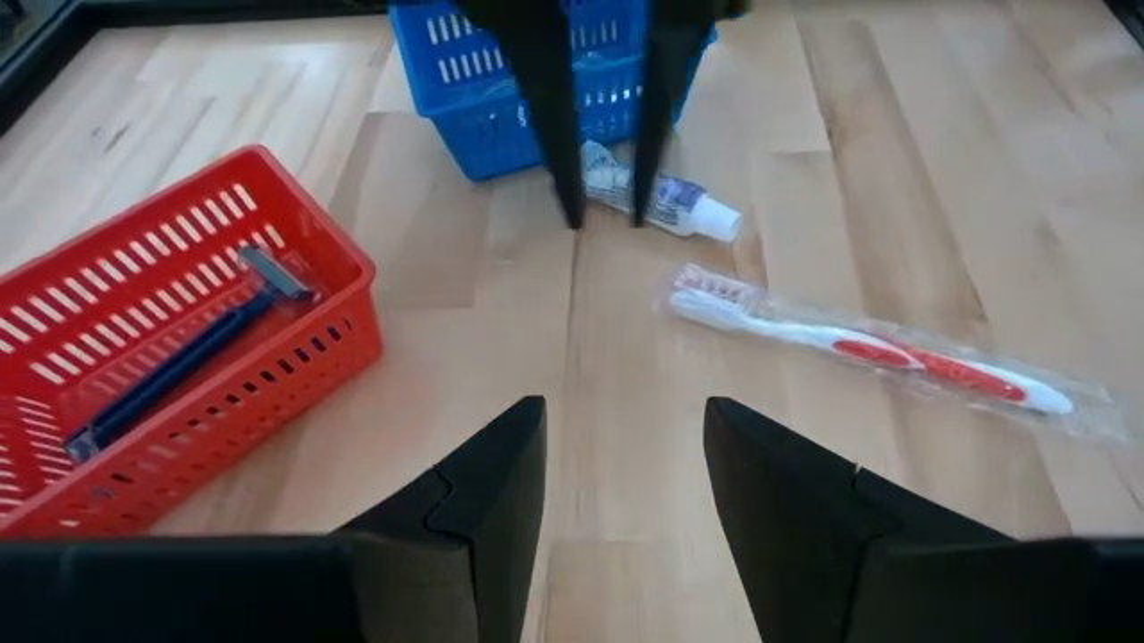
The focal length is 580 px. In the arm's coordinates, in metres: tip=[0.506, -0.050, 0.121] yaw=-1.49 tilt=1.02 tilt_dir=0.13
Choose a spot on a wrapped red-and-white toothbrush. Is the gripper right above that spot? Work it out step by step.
Wrapped red-and-white toothbrush: pixel (874, 349)
Where the gripper would land: (630, 589)
Gap right in the image ~ 0.107 m
Gap up in the image ~ 0.089 m
Image right, in the arm's axes = (cos(yaw), sin(yaw)) = (cos(-1.49), sin(-1.49)) = (0.081, -0.997)
Image up, in the arm's axes = (-sin(yaw), cos(yaw)) = (0.997, 0.081)
Move = gap right * image right + gap up * image up = 0.107 * (0.081, -0.997) + 0.089 * (0.997, 0.081) = (0.097, -0.099) m
Target = tip + move = (0.506, -0.050) + (0.097, -0.099) = (0.603, -0.149) m
Length of the move = sqrt(0.097**2 + (-0.099)**2) = 0.139 m
Lined up (within 0.02 m)? 0.139 >= 0.02, so no
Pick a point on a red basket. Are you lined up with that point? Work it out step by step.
Red basket: pixel (108, 284)
Where the gripper would land: (630, 589)
Gap right in the image ~ -0.223 m
Gap up in the image ~ 0.117 m
Image right, in the arm's axes = (cos(yaw), sin(yaw)) = (cos(-1.49), sin(-1.49)) = (0.081, -0.997)
Image up, in the arm's axes = (-sin(yaw), cos(yaw)) = (0.997, 0.081)
Move = gap right * image right + gap up * image up = -0.223 * (0.081, -0.997) + 0.117 * (0.997, 0.081) = (0.099, 0.232) m
Target = tip + move = (0.506, -0.050) + (0.099, 0.232) = (0.605, 0.182) m
Length of the move = sqrt(0.099**2 + 0.232**2) = 0.252 m
Lined up (within 0.02 m)? 0.252 >= 0.02, so no
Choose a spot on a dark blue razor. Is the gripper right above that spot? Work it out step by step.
Dark blue razor: pixel (179, 358)
Where the gripper would land: (630, 589)
Gap right in the image ~ -0.195 m
Gap up in the image ~ 0.094 m
Image right, in the arm's axes = (cos(yaw), sin(yaw)) = (cos(-1.49), sin(-1.49)) = (0.081, -0.997)
Image up, in the arm's axes = (-sin(yaw), cos(yaw)) = (0.997, 0.081)
Move = gap right * image right + gap up * image up = -0.195 * (0.081, -0.997) + 0.094 * (0.997, 0.081) = (0.078, 0.202) m
Target = tip + move = (0.506, -0.050) + (0.078, 0.202) = (0.584, 0.152) m
Length of the move = sqrt(0.078**2 + 0.202**2) = 0.217 m
Lined up (within 0.02 m)? 0.217 >= 0.02, so no
